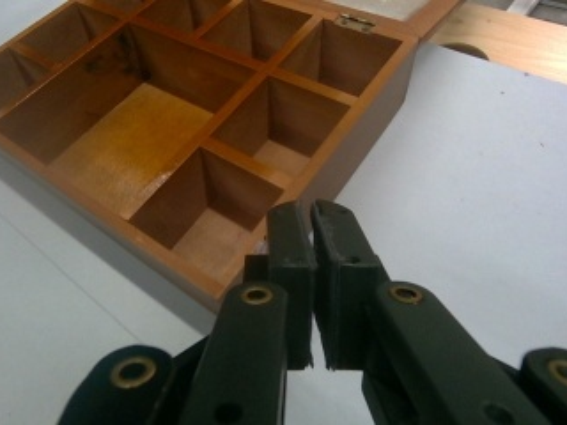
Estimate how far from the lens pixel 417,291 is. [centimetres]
Approx. 7.5 cm.
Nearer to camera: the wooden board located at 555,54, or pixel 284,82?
Pixel 284,82.
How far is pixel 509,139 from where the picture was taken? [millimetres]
Approx. 251 mm.
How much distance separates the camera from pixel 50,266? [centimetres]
Approx. 22.9 cm.
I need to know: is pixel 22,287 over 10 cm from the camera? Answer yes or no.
Yes.
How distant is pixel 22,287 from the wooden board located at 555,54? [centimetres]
Approx. 42.5 cm.
